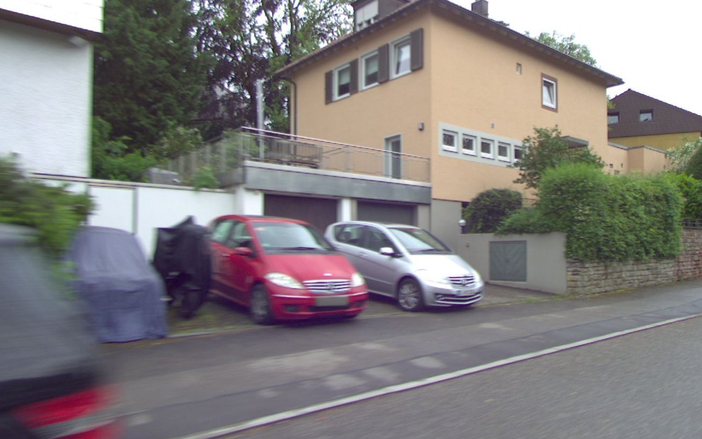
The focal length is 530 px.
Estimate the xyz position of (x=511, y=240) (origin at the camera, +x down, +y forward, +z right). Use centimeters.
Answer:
(56, 1469, 449)

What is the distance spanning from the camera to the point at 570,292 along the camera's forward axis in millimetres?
13114

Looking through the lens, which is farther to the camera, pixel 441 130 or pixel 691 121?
pixel 691 121

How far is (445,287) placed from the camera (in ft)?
31.0

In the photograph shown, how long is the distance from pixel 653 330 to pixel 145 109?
22.6m

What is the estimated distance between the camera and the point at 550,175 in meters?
13.7

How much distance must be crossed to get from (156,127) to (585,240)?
1942 centimetres

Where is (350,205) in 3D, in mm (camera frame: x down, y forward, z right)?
(-385, 15035, -4)

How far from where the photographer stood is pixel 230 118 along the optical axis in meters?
40.7

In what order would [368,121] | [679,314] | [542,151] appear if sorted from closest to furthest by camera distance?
[679,314]
[542,151]
[368,121]

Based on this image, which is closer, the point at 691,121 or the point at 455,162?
the point at 455,162

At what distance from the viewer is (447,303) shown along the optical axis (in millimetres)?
9540

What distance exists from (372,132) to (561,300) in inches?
400

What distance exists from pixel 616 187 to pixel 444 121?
585 centimetres

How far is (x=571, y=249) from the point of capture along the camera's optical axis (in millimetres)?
13137

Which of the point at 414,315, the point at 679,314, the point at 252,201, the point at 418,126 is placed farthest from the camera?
the point at 418,126

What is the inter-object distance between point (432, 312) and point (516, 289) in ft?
16.3

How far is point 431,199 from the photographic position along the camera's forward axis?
16.9m

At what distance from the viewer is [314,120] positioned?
73.8ft

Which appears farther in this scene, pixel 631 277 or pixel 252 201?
pixel 631 277

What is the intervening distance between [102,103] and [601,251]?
811 inches

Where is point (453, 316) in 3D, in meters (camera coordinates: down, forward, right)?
(1.60, 8.98, 1.75)

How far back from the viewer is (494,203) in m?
15.0
